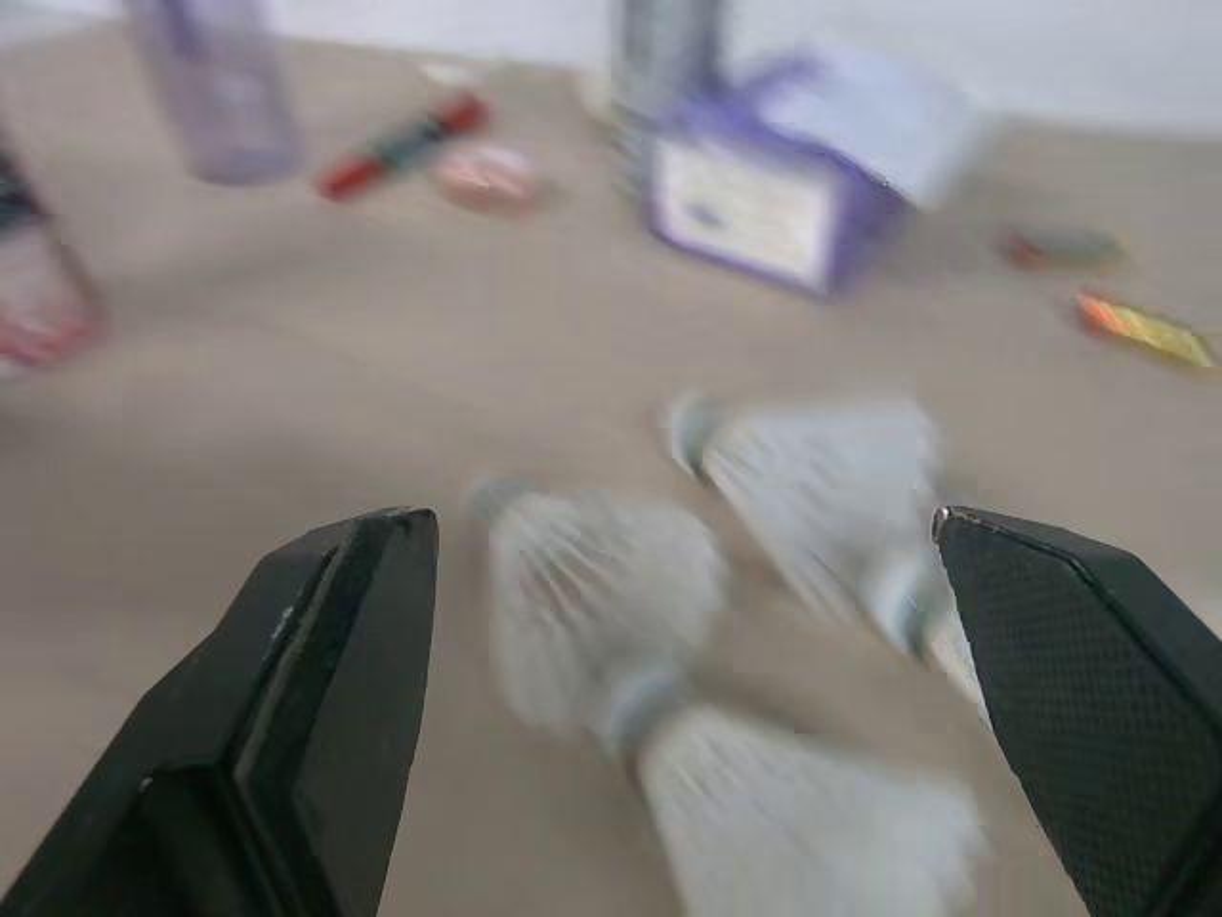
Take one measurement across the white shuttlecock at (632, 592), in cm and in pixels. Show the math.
Real size ~ 6.5 cm
Edge pixels: (492, 612), (724, 579)
Apparent size = sqrt((724 - 492)**2 + (612 - 579)**2) = 234 px
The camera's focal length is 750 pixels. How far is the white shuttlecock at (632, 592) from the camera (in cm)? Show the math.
Distance = focal length * real size / apparent size = 750 * 6.5 / 234 = 20.8 cm
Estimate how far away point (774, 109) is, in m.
0.318
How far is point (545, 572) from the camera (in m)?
0.190
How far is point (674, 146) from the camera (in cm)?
33.8
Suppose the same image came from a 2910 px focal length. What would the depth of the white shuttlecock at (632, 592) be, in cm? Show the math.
Distance = focal length * real size / apparent size = 2910 * 6.5 / 234 = 80.8 cm
